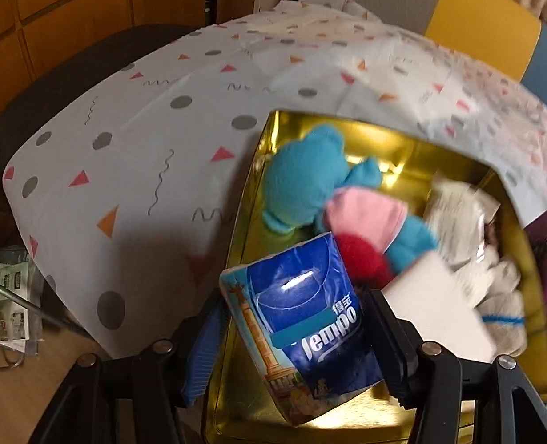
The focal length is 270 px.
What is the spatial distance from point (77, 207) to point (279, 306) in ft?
0.831

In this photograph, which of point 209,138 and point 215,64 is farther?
point 215,64

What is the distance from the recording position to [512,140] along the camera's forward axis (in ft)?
1.457

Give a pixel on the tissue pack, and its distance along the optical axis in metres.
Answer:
(303,328), 0.094 metres

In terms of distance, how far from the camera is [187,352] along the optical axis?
0.073 m

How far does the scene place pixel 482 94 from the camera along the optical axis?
54.7 cm

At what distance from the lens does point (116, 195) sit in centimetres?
24.5

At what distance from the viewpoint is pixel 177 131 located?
11.92 inches

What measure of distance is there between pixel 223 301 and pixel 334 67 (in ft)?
1.449

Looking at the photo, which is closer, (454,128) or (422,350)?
(422,350)

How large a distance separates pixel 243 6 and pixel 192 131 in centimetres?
123.8

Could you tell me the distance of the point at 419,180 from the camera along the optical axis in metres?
0.285

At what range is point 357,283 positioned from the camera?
0.578 ft

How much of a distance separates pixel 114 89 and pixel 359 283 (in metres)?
0.459

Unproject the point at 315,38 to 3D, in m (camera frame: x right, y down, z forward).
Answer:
(0.081, -0.383, 0.472)

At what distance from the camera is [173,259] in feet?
0.702

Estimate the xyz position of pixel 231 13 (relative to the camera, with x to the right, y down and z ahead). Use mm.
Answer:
(-225, -996, 1021)

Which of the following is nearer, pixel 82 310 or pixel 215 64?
pixel 82 310

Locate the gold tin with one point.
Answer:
(227, 413)
